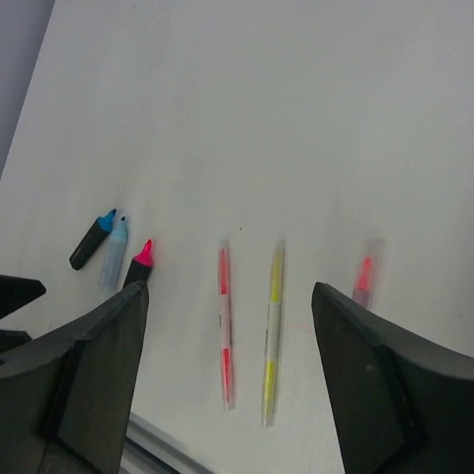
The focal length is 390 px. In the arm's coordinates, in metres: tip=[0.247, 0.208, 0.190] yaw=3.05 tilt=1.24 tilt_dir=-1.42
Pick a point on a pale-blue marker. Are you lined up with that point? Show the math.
Pale-blue marker: pixel (117, 244)
Going straight down, the gripper lands at: (368, 323)
Gap right in the image ≈ -0.276 m
Gap up in the image ≈ 0.105 m
Image right, in the arm's axes = (cos(yaw), sin(yaw)) = (cos(3.05), sin(3.05)) = (-0.996, 0.091)
Image up, in the arm's axes = (-sin(yaw), cos(yaw)) = (-0.091, -0.996)
Move = gap right × image right + gap up × image up = -0.276 × (-0.996, 0.091) + 0.105 × (-0.091, -0.996) = (0.265, -0.130) m
Target = tip + move = (0.247, 0.208) + (0.265, -0.130) = (0.512, 0.078) m
Distance to move = √(0.265² + (-0.130)²) = 0.295 m
Lined up (within 0.02 m)? 0.295 ≥ 0.02, so no
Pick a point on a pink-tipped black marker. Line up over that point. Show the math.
Pink-tipped black marker: pixel (141, 266)
Going straight down, the gripper lands at: (368, 323)
Gap right in the image ≈ -0.229 m
Gap up in the image ≈ 0.072 m
Image right, in the arm's axes = (cos(yaw), sin(yaw)) = (cos(3.05), sin(3.05)) = (-0.996, 0.091)
Image up, in the arm's axes = (-sin(yaw), cos(yaw)) = (-0.091, -0.996)
Move = gap right × image right + gap up × image up = -0.229 × (-0.996, 0.091) + 0.072 × (-0.091, -0.996) = (0.222, -0.093) m
Target = tip + move = (0.247, 0.208) + (0.222, -0.093) = (0.469, 0.115) m
Distance to move = √(0.222² + (-0.093)²) = 0.241 m
Already lined up (within 0.02 m)? 0.241 ≥ 0.02, so no
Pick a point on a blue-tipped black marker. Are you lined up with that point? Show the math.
Blue-tipped black marker: pixel (102, 227)
Going straight down, the gripper lands at: (368, 323)
Gap right in the image ≈ -0.301 m
Gap up in the image ≈ 0.130 m
Image right, in the arm's axes = (cos(yaw), sin(yaw)) = (cos(3.05), sin(3.05)) = (-0.996, 0.091)
Image up, in the arm's axes = (-sin(yaw), cos(yaw)) = (-0.091, -0.996)
Move = gap right × image right + gap up × image up = -0.301 × (-0.996, 0.091) + 0.130 × (-0.091, -0.996) = (0.288, -0.157) m
Target = tip + move = (0.247, 0.208) + (0.288, -0.157) = (0.535, 0.051) m
Distance to move = √(0.288² + (-0.157)²) = 0.328 m
Lined up (within 0.02 m)? 0.328 ≥ 0.02, so no
